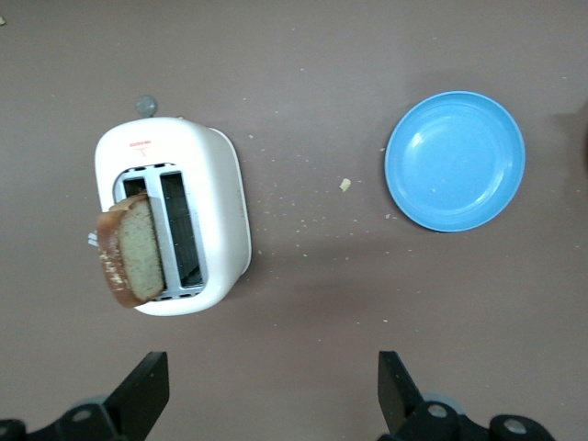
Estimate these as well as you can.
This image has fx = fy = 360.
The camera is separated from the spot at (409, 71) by 51.3 cm.
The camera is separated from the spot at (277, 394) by 59.1 cm.
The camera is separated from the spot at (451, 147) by 51.8 cm.
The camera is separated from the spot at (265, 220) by 54.8 cm.
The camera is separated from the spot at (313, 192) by 54.1 cm.
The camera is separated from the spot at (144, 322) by 57.6 cm.
